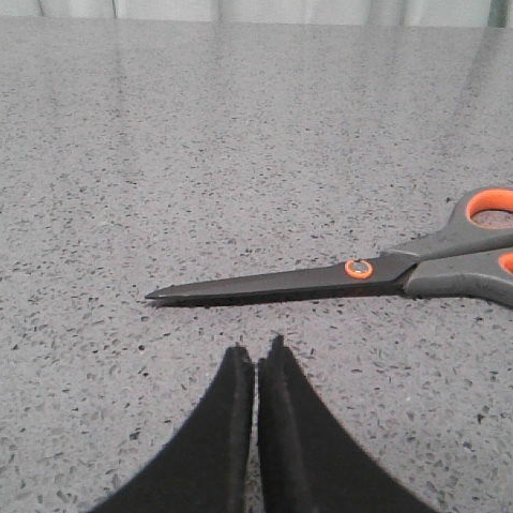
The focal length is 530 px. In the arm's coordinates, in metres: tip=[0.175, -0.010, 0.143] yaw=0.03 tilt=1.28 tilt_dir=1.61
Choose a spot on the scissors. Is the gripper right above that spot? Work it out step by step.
Scissors: at (420, 270)
Spot straight below the gripper: (258, 488)
Offset right in the picture ≈ 0.065 m
Offset up in the picture ≈ 0.085 m
Picture right, in the arm's axes = (cos(yaw), sin(yaw)) = (cos(0.03), sin(0.03)) = (1.000, 0.030)
Picture up, in the arm's axes = (-sin(yaw), cos(yaw)) = (-0.030, 1.000)
Move = offset right × picture right + offset up × picture up = 0.065 × (1.000, 0.030) + 0.085 × (-0.030, 1.000) = (0.062, 0.087) m
New position = tip + move = (0.175, -0.010) + (0.062, 0.087) = (0.237, 0.077) m
Distance to move = √(0.062² + 0.087²) = 0.107 m
Lined up (within 0.02 m)? 0.107 ≥ 0.02, so no
